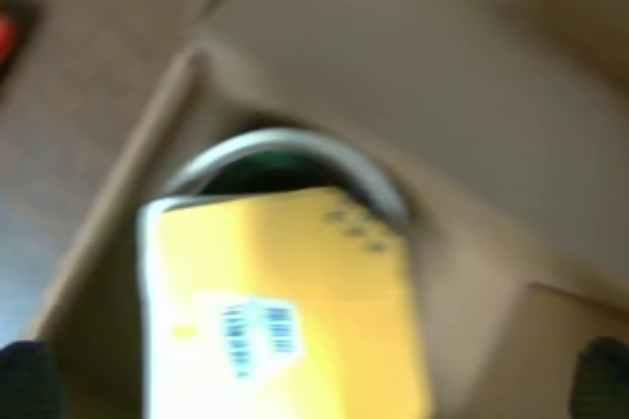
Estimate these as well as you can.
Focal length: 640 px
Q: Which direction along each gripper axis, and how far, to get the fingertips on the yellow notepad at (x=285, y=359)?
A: left: 0.3 inches / down: 2.5 inches / forward: 3.0 inches
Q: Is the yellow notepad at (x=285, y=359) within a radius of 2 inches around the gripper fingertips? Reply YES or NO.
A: NO
